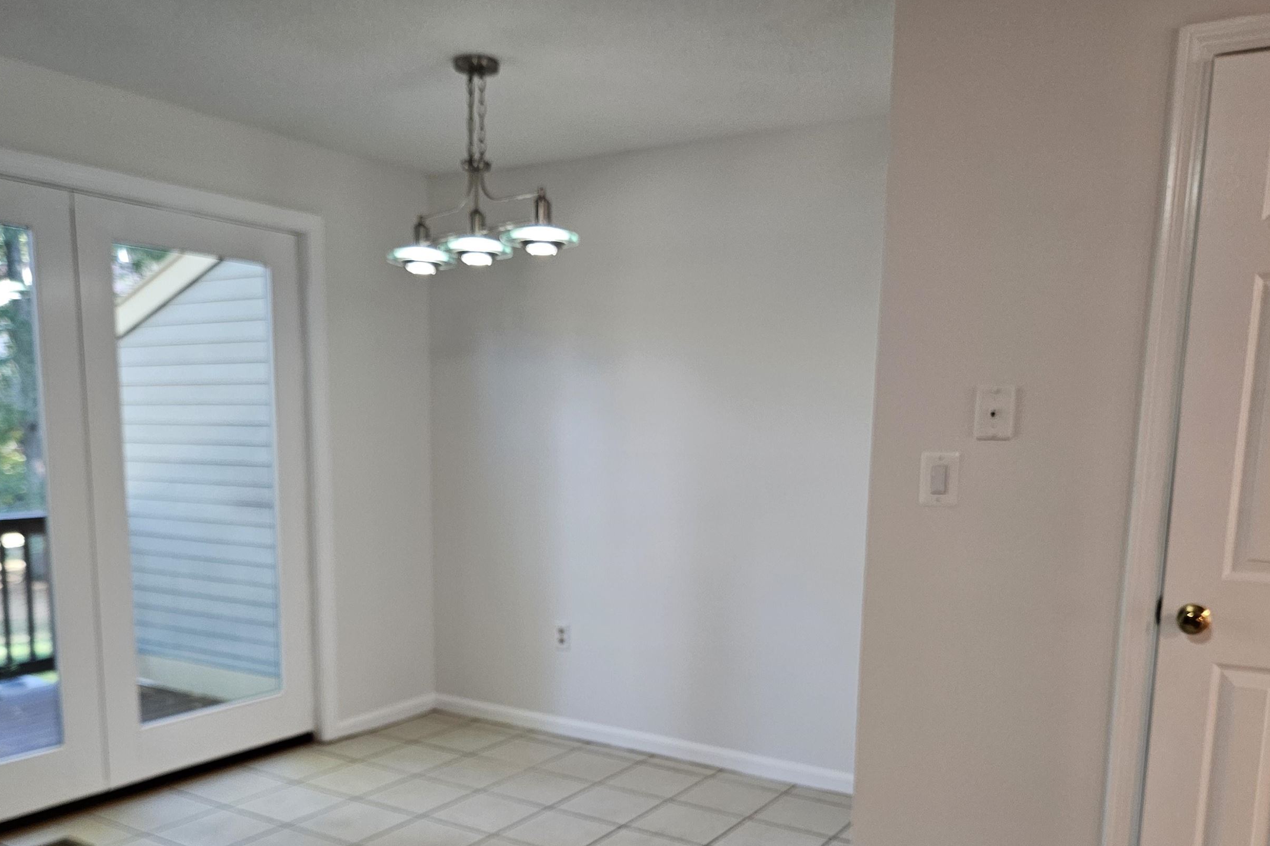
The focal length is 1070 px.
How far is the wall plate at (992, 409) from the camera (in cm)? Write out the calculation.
Edges: (995, 386), (995, 439)
True span ≈ 12.1 cm
Span in the image = 439 − 386 = 53 px
Distance = focal length × true span / span in the image = 1070 × 12.1 / 53 = 244.3 cm
